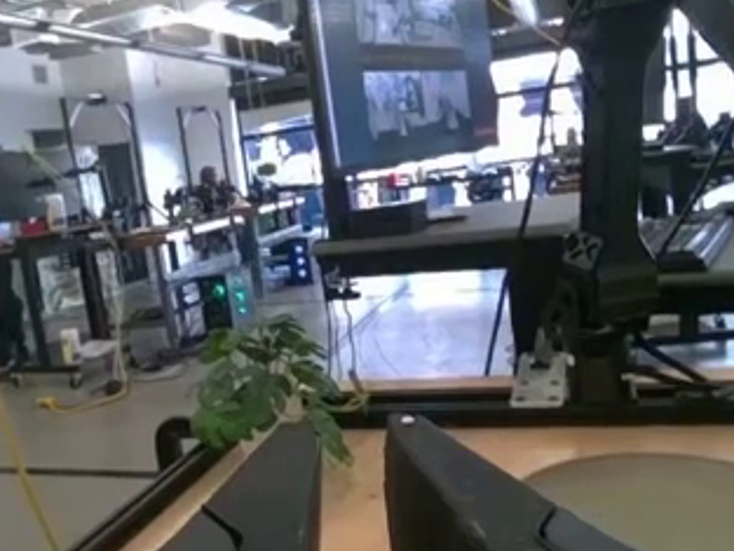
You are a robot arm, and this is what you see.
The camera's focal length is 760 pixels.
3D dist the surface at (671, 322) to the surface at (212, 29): 489.3 cm
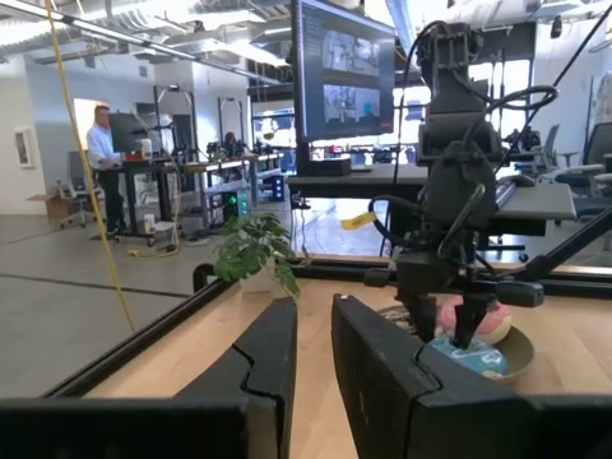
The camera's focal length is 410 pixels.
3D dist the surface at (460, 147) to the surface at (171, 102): 526.6 cm
